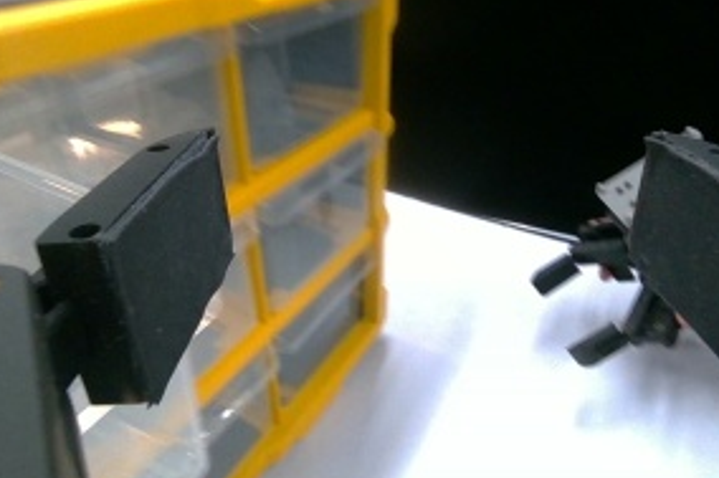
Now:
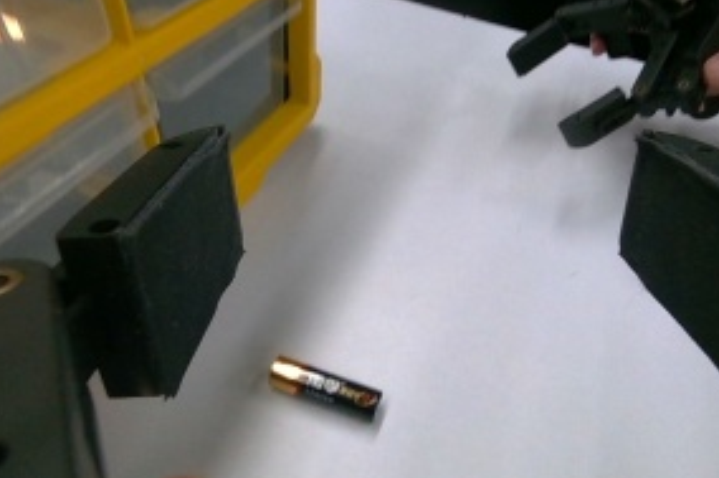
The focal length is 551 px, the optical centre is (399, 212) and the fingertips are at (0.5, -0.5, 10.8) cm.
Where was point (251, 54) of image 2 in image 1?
[338, 306]
